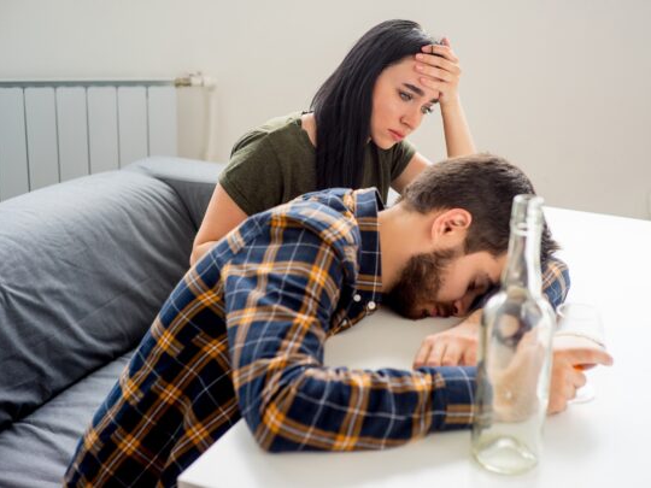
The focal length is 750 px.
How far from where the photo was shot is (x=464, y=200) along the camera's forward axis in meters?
1.07

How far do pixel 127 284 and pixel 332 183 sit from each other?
0.65 m

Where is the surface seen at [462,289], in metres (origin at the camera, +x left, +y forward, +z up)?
(-0.20, 1.08, -0.07)

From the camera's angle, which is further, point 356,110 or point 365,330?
point 356,110

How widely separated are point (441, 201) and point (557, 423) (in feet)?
1.23

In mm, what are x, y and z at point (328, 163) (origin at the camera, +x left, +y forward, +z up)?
(-6, 1588, 170)

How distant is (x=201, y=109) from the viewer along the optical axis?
3.03 m

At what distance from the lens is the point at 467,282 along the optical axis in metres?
1.08

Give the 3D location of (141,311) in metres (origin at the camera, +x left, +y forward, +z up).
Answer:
(0.47, 1.95, -0.17)

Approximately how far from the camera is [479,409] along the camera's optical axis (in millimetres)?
770

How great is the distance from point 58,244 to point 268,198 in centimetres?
56

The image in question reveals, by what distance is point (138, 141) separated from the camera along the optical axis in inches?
118

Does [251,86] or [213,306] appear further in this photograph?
[251,86]

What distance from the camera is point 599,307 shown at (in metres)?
1.19

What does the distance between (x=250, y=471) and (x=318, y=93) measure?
3.57 ft

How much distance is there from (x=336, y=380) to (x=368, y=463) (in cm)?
9

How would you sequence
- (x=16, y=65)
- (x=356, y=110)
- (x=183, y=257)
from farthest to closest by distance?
(x=16, y=65) → (x=183, y=257) → (x=356, y=110)

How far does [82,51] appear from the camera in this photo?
3.10 meters

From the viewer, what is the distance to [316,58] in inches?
110

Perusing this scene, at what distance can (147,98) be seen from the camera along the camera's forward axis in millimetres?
2934

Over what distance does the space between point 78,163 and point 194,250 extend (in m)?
1.76

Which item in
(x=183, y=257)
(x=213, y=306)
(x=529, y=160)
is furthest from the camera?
(x=529, y=160)

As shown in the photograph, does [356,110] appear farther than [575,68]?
No
